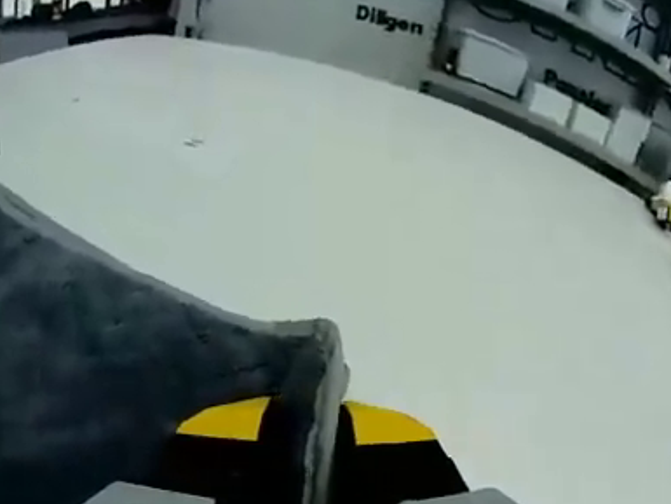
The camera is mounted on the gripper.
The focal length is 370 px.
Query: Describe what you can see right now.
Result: My gripper, with its black and yellow fingers, is holding the edge of a dark blue-grey piece of cloth over a white table, with shelves of white bins in the background.
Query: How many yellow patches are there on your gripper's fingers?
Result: There are two yellow patches, one on each finger.
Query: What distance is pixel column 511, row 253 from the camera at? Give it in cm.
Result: 26.3 centimeters
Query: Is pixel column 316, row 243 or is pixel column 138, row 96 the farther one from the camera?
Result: Pixel column 138, row 96
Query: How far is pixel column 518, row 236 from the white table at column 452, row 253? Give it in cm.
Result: 9.5 centimeters
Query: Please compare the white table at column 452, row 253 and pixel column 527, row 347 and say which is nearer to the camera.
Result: Pixel column 527, row 347
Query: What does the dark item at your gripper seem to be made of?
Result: Fabric, possibly denim.
